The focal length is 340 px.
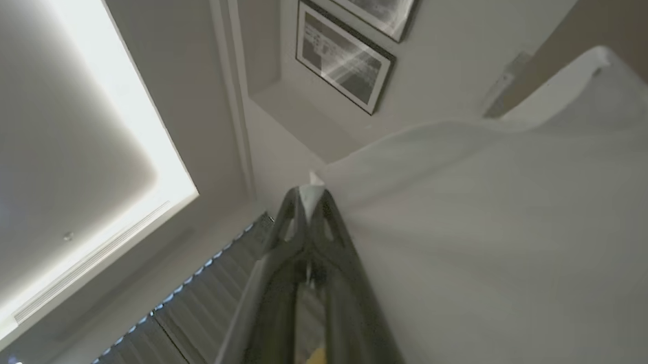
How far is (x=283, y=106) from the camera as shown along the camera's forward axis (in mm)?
2283

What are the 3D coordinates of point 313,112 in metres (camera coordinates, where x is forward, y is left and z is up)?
(2.273, 0.074, 0.478)

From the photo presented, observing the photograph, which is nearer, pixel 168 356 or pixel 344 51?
pixel 344 51

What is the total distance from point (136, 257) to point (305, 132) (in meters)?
1.89

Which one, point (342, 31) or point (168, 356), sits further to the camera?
point (168, 356)

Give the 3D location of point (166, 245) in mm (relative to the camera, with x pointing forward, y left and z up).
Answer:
(3052, 1463, -593)

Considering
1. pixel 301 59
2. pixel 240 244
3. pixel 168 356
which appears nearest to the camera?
pixel 301 59

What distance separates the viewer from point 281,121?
2218 millimetres

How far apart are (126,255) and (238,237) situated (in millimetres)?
1224

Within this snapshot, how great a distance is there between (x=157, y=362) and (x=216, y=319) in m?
0.64

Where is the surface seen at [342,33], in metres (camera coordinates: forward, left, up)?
(1.650, -0.093, 0.744)

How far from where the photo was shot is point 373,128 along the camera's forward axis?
2041 mm

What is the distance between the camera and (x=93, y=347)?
3.01 meters

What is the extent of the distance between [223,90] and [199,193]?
41.46 inches

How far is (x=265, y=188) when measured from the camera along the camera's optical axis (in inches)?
127.89

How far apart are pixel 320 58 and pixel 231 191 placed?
1.78 metres

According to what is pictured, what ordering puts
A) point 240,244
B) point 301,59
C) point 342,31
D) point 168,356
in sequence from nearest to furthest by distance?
point 342,31
point 301,59
point 168,356
point 240,244

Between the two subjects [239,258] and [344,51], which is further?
[239,258]

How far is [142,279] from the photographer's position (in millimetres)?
3300

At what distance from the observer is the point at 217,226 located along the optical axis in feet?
11.73

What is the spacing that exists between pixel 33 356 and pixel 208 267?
5.308ft

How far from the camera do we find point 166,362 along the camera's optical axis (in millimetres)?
3083

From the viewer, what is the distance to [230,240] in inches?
143.25
